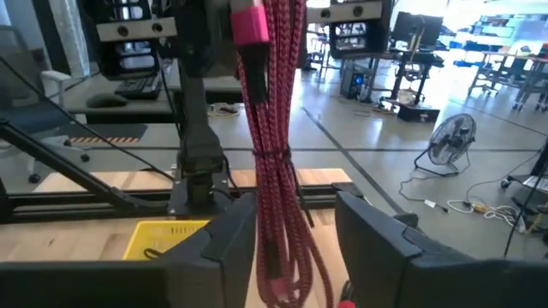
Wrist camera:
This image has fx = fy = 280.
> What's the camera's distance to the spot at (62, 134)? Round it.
9 ft
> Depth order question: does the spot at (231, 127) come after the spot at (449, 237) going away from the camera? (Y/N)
Y
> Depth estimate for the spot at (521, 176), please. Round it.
9 ft
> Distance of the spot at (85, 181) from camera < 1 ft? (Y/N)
N
